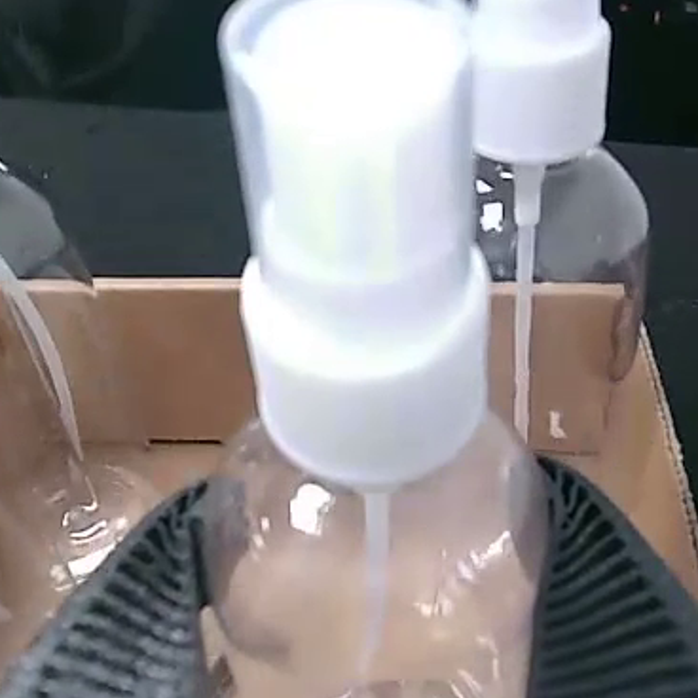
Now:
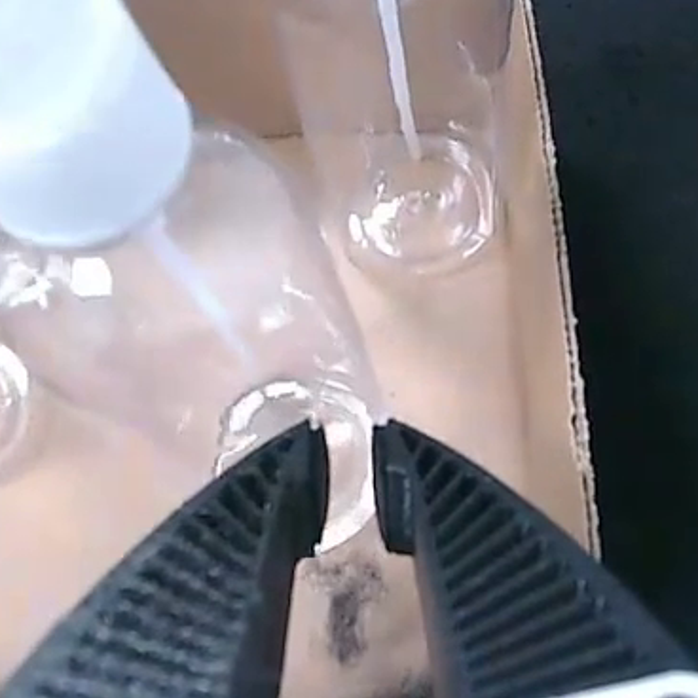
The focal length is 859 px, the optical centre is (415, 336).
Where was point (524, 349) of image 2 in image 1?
hidden
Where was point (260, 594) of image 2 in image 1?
on the gripper
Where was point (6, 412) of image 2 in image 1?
hidden
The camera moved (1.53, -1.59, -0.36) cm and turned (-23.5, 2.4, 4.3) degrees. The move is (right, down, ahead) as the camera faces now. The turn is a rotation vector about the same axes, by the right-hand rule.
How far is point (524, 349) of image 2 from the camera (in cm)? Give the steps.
Same point in image 1: hidden, so can't triangulate
Estimated depth ≈ 18.7 cm
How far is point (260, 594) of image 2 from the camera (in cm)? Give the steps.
Same point in image 1: it moves with the camera, so can't triangulate
Estimated depth ≈ 9.8 cm
